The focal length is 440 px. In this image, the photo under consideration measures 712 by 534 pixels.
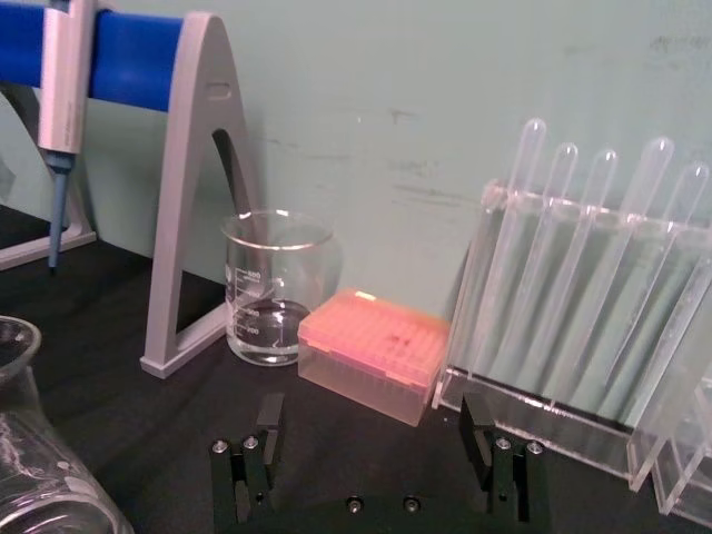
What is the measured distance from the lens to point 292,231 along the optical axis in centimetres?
41.2

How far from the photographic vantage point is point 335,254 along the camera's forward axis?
433 mm

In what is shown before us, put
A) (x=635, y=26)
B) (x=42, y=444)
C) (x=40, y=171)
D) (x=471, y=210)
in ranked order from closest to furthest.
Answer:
(x=42, y=444)
(x=635, y=26)
(x=471, y=210)
(x=40, y=171)

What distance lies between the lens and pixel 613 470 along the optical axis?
1.042 feet

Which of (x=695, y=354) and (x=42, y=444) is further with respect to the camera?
(x=695, y=354)

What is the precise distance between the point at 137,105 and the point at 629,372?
17.52 inches

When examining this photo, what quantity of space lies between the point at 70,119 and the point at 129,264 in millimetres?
231

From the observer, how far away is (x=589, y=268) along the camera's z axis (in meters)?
0.336

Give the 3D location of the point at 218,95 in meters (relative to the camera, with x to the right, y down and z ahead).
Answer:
(-0.102, -0.131, 0.331)

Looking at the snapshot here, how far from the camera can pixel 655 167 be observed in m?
0.293

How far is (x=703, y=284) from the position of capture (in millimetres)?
306

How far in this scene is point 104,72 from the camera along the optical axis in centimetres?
34.5

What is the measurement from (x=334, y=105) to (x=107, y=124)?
0.306m

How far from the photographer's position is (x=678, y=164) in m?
0.288

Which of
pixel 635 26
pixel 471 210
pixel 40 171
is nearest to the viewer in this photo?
pixel 635 26

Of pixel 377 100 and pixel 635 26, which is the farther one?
pixel 377 100

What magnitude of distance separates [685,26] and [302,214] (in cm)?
31.9

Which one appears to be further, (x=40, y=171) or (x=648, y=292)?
(x=40, y=171)

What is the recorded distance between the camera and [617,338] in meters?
0.344

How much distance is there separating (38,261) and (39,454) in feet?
1.410

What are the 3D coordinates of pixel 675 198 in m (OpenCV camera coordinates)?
(0.219, -0.047, 0.294)

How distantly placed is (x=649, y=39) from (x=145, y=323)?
18.21 inches

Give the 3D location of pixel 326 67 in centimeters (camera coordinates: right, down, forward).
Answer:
(-2.3, -17.1, 37.2)
